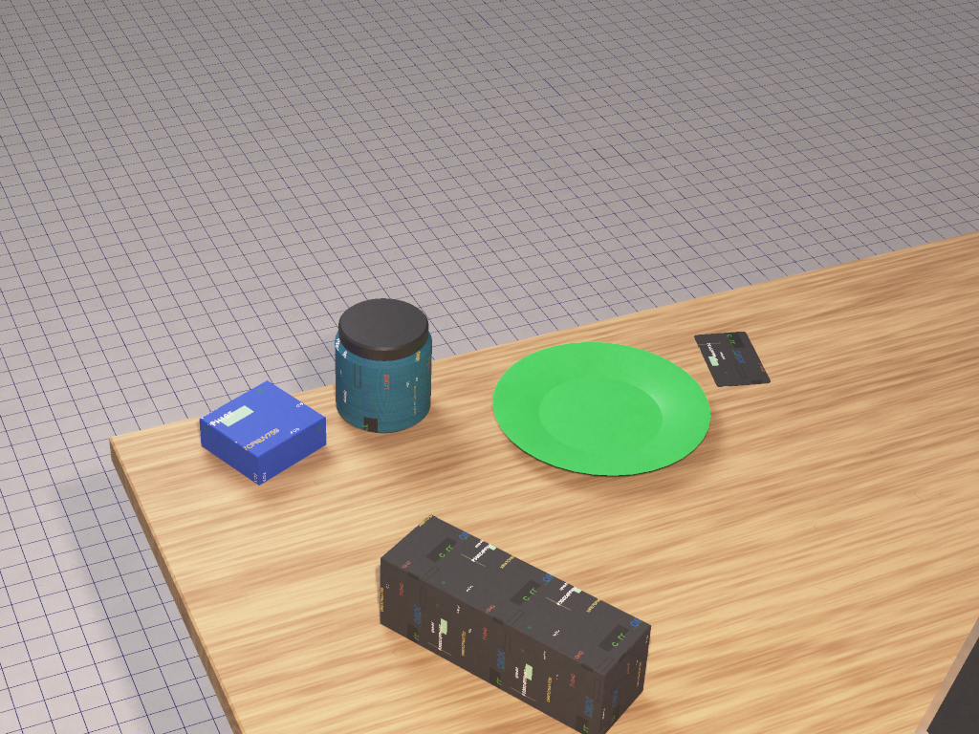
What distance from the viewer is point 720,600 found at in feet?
4.817

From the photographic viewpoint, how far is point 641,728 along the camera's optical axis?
53.24 inches

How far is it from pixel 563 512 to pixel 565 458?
0.061 meters

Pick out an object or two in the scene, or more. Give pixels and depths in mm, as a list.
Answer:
- jar (383, 365): 1579 mm
- plate (601, 408): 1664 mm

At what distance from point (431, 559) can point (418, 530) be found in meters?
0.035

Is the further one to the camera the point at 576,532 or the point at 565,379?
the point at 565,379

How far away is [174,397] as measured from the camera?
10.245ft

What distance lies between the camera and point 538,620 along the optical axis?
4.391ft

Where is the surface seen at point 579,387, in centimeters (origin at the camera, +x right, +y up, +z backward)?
(8.6, -1.9, -168.9)

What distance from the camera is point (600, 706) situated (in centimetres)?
131.6

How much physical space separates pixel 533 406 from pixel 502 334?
165.8 centimetres

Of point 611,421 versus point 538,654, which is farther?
point 611,421

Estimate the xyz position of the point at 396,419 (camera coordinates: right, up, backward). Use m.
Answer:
(-0.084, -0.047, -1.614)

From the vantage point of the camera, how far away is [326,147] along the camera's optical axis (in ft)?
12.629

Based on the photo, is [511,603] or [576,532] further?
[576,532]

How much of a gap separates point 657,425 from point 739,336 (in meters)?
0.178

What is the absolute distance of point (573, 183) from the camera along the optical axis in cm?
376.5

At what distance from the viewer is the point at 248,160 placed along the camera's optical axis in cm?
379.4
